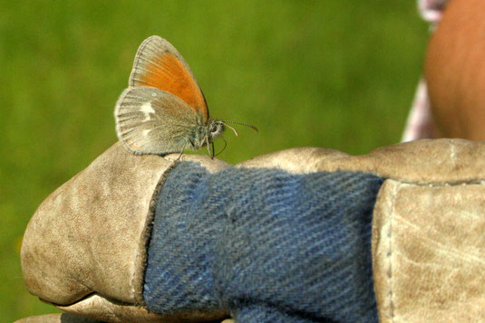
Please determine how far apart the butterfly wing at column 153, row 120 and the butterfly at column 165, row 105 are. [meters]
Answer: 0.003 m
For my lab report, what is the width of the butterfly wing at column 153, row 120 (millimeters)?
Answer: 14 mm
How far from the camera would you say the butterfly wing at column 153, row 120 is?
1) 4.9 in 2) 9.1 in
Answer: 1)
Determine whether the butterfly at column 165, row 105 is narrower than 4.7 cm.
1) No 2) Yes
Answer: 2)
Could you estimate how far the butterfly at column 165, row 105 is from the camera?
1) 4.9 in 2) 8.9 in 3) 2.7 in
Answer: 1)
